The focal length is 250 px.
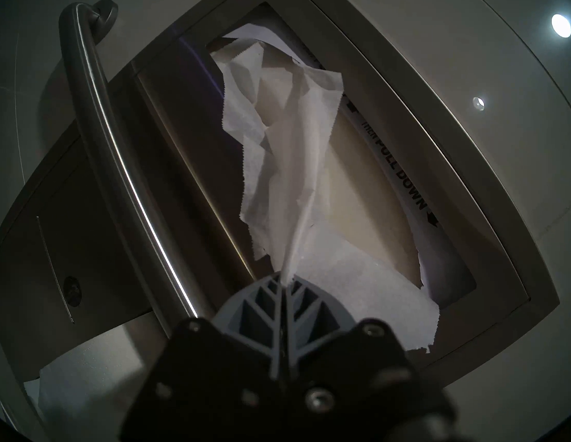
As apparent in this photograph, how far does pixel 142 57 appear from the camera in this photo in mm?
247

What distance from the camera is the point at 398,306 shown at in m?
0.16

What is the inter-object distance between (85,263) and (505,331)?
0.41m

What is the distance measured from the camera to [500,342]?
0.552ft

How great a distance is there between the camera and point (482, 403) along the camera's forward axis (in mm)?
174

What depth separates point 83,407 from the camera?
19.4 centimetres

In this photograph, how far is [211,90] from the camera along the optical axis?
227mm

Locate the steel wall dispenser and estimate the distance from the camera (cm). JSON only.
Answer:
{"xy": [421, 98], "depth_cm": 18.5}

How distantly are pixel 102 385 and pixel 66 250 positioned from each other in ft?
0.56

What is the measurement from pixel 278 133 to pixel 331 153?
0.156 ft

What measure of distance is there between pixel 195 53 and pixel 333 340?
0.28 meters

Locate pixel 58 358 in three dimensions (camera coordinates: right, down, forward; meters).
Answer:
(-0.228, 0.141, 0.204)

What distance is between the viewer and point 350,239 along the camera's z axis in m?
0.21

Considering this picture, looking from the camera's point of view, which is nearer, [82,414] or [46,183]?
[82,414]

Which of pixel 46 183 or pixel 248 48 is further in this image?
pixel 46 183

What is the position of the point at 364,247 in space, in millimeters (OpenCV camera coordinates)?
(65, 22, 206)

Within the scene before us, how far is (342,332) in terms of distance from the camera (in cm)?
6.8

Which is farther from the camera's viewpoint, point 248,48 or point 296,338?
point 248,48
